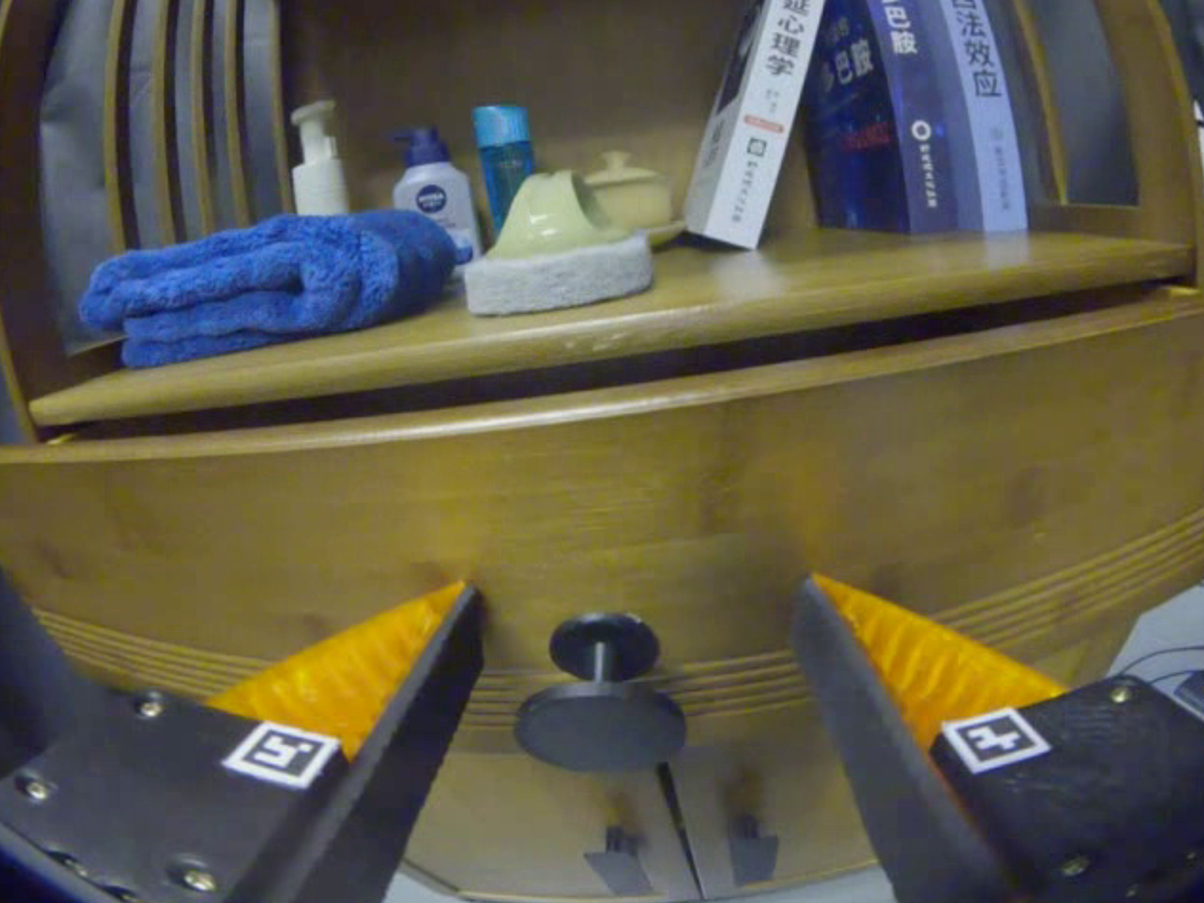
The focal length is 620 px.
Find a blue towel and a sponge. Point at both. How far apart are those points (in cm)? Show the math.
Blue towel: pixel (305, 275), depth ≈ 23.4 cm
Sponge: pixel (601, 271), depth ≈ 22.0 cm
Difference in the image plane ≈ 12.6 cm
Depth difference = 23.4 - 22.0 = 1.4 cm
Total distance = sqrt(difference in the image plane^2 + depth difference^2) = sqrt(12.6^2 + 1.4^2) = 12.7 cm
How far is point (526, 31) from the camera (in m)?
0.478
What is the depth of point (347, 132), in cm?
49.1
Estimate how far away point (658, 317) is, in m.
0.190
